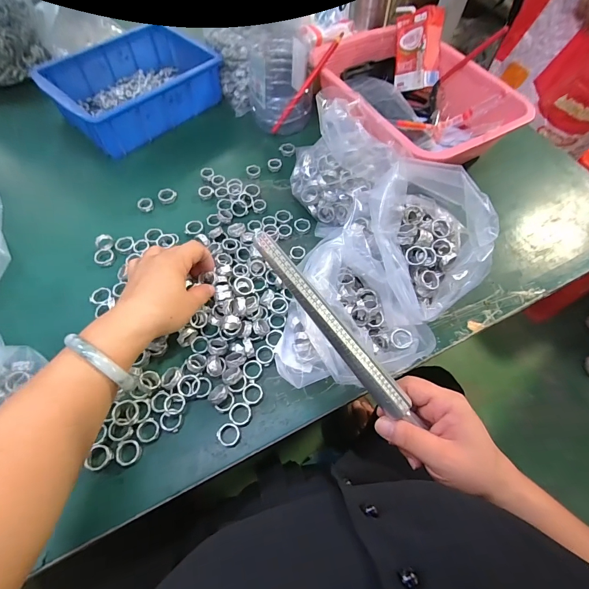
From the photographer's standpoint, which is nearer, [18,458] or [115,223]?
[18,458]

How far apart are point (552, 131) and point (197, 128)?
26.67 inches

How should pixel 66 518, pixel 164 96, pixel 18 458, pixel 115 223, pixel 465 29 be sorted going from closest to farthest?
pixel 18 458, pixel 66 518, pixel 115 223, pixel 164 96, pixel 465 29

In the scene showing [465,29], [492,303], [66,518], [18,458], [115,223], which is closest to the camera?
[18,458]

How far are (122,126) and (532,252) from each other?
1.966ft

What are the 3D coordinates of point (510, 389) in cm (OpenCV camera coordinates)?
(68.9, 30.4, 106.0)

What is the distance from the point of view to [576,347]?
116.5 centimetres

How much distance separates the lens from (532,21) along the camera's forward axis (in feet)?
2.18

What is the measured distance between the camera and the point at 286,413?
0.34 meters

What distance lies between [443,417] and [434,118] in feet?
1.55

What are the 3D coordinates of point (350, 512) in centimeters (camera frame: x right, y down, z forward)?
(3.4, 13.1, 20.0)

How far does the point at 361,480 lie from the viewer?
33.5cm

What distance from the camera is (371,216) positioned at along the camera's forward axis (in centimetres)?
34.3

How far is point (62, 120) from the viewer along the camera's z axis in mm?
550

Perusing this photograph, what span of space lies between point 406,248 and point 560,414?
101.5cm

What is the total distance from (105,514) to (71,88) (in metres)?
0.61

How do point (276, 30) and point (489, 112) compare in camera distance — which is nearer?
point (489, 112)

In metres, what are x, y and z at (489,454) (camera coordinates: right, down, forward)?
(0.150, 0.123, 0.255)

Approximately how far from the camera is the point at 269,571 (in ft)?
0.59

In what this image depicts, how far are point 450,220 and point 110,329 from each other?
1.261ft

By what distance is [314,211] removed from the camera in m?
0.45

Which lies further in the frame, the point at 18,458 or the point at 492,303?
the point at 492,303

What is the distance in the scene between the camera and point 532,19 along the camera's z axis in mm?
662
